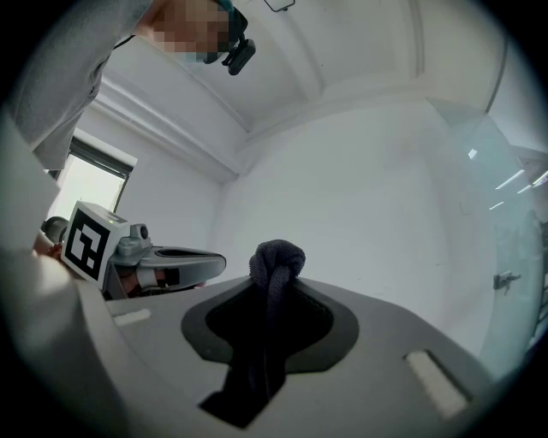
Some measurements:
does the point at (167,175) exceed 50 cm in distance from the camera Yes.
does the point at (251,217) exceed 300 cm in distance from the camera No.
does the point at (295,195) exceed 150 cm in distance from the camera No.
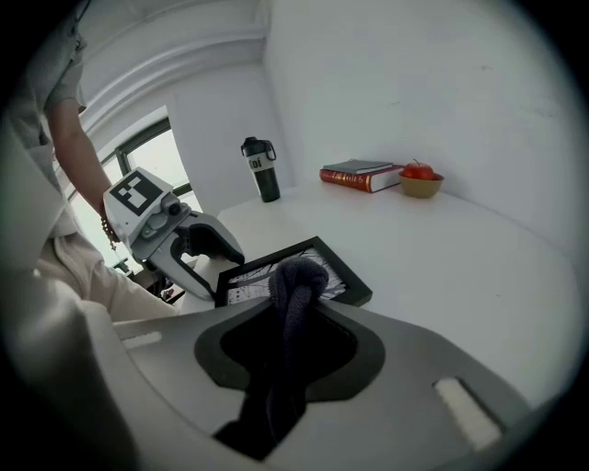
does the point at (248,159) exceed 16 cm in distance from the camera Yes.
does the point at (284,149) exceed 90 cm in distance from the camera Yes.
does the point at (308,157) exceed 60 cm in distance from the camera Yes.
